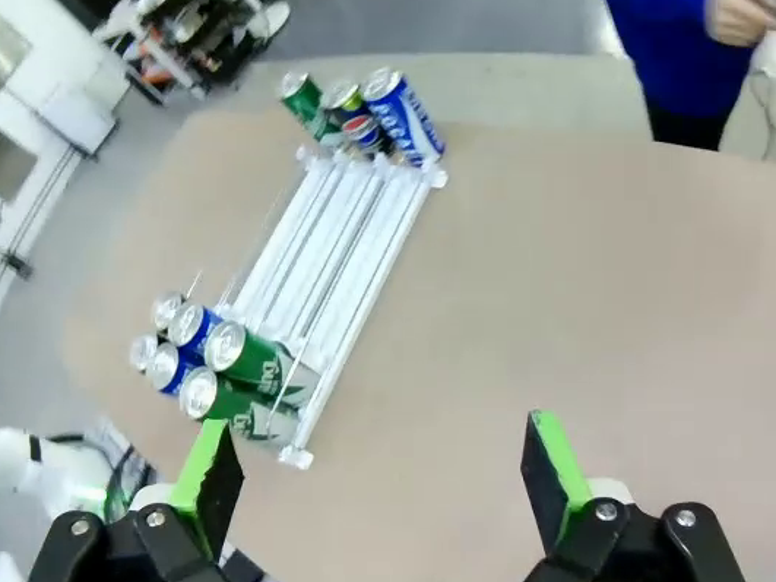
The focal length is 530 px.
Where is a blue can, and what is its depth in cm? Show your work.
Position in the image: (392, 100)
Edge pixels: (385, 129), (421, 105)
Apparent span = √((421 - 385)² + (129 - 105)²) = 43 px
Actual span ≈ 5.2 cm
Distance from the camera = focal length × actual span / apparent span = 530 × 5.2 / 43 = 64.1 cm
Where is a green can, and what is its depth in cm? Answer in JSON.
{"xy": [300, 94], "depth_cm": 67.4}
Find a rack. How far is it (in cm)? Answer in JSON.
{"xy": [307, 294], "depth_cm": 65.7}
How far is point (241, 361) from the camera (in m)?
0.479
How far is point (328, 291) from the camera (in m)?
0.646
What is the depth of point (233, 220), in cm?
82.3
